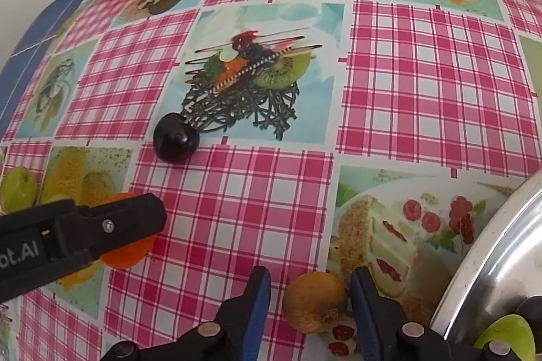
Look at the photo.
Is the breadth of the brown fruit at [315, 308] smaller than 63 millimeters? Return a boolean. True
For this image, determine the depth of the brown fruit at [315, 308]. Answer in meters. The depth of the brown fruit at [315, 308] is 0.110 meters.
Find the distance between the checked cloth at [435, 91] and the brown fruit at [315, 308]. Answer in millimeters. A straight line from the checked cloth at [435, 91] to the brown fruit at [315, 308] would be 132 millimeters long.
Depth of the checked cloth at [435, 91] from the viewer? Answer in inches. Relative to the camera, the checked cloth at [435, 91] sits at a depth of 5.8 inches.
